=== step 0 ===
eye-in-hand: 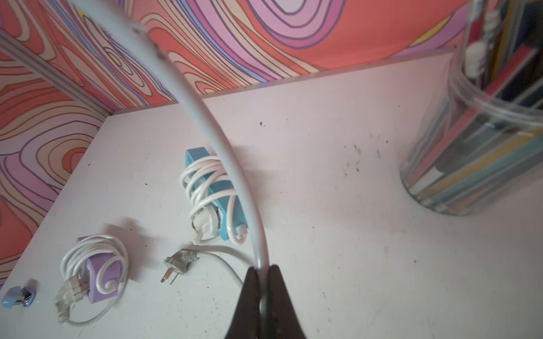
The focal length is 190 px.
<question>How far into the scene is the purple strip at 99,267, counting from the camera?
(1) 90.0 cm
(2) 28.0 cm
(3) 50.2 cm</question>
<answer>2</answer>
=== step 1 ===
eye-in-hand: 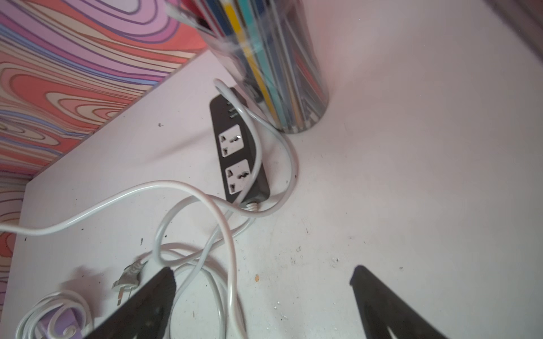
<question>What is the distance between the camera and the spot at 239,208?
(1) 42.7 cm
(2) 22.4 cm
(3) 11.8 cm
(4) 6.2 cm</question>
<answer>2</answer>
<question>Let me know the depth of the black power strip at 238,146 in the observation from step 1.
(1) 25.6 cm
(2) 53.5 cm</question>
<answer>1</answer>
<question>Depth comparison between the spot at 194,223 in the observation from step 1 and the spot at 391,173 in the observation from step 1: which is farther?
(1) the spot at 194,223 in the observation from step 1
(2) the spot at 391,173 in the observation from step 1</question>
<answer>1</answer>
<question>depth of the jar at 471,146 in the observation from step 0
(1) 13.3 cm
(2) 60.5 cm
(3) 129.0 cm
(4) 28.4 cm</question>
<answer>1</answer>
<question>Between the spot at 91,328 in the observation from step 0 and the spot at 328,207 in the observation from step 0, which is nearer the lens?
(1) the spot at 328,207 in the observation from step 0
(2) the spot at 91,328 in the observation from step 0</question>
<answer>1</answer>
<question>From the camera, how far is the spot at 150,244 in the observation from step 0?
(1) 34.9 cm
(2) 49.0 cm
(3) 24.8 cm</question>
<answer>1</answer>
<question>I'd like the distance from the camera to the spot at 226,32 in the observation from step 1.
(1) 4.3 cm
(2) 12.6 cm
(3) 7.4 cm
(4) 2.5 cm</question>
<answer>2</answer>
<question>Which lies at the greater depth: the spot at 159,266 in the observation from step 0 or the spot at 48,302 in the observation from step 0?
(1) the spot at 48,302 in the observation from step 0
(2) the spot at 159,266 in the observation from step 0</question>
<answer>1</answer>
